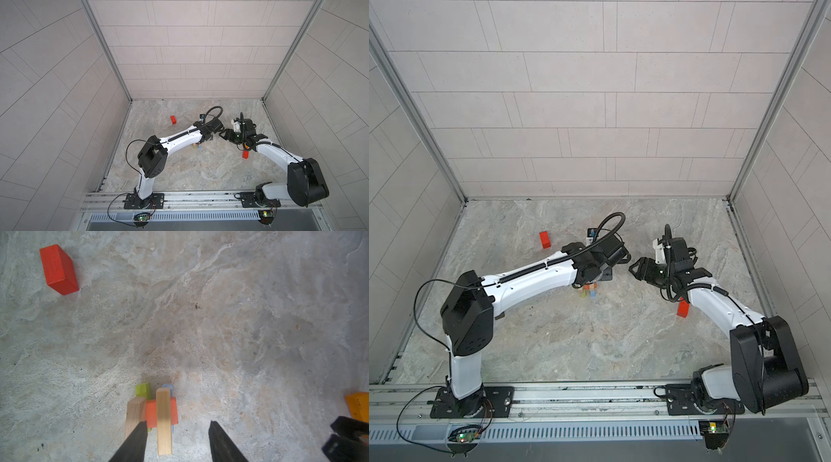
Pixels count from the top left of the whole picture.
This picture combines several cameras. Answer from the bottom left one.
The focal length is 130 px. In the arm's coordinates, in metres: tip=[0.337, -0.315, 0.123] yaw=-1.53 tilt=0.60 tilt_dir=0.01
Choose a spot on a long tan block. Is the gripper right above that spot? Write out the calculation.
Long tan block: at (163, 421)
Spot straight below the gripper: (175, 404)
Offset right in the image ≈ -0.013 m
Offset up in the image ≈ -0.008 m
Image right, in the arm's axes = (cos(yaw), sin(yaw)) = (cos(-1.53), sin(-1.53)) = (0.041, -0.999)
Image up, in the arm's axes = (-sin(yaw), cos(yaw)) = (0.999, 0.041)
Move = offset right × image right + offset up × image up = -0.013 × (0.041, -0.999) + (-0.008) × (0.999, 0.041) = (-0.009, 0.013) m
Target = tip + move = (0.337, -0.315) + (-0.009, 0.013) = (0.328, -0.302) m
Length of the move = √((-0.009)² + 0.013²) = 0.016 m
Lined up (within 0.02 m)? 0.016 < 0.02, so yes
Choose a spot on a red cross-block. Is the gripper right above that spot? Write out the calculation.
Red cross-block: at (152, 413)
Spot straight below the gripper: (175, 404)
Offset right in the image ≈ -0.030 m
Offset up in the image ≈ -0.009 m
Image right, in the arm's axes = (cos(yaw), sin(yaw)) = (cos(-1.53), sin(-1.53)) = (0.041, -0.999)
Image up, in the arm's axes = (-sin(yaw), cos(yaw)) = (0.999, 0.041)
Move = offset right × image right + offset up × image up = -0.030 × (0.041, -0.999) + (-0.009) × (0.999, 0.041) = (-0.010, 0.030) m
Target = tip + move = (0.337, -0.315) + (-0.010, 0.030) = (0.327, -0.285) m
Length of the move = √((-0.010)² + 0.030²) = 0.032 m
Lined up (within 0.02 m)? 0.032 ≥ 0.02, so no
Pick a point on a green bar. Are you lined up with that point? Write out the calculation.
Green bar: at (142, 391)
Spot straight below the gripper: (175, 404)
Offset right in the image ≈ -0.046 m
Offset up in the image ≈ 0.015 m
Image right, in the arm's axes = (cos(yaw), sin(yaw)) = (cos(-1.53), sin(-1.53)) = (0.041, -0.999)
Image up, in the arm's axes = (-sin(yaw), cos(yaw)) = (0.999, 0.041)
Move = offset right × image right + offset up × image up = -0.046 × (0.041, -0.999) + 0.015 × (0.999, 0.041) = (0.013, 0.047) m
Target = tip + move = (0.337, -0.315) + (0.013, 0.047) = (0.350, -0.268) m
Length of the move = √(0.013² + 0.047²) = 0.049 m
Lined up (within 0.02 m)? 0.049 ≥ 0.02, so no
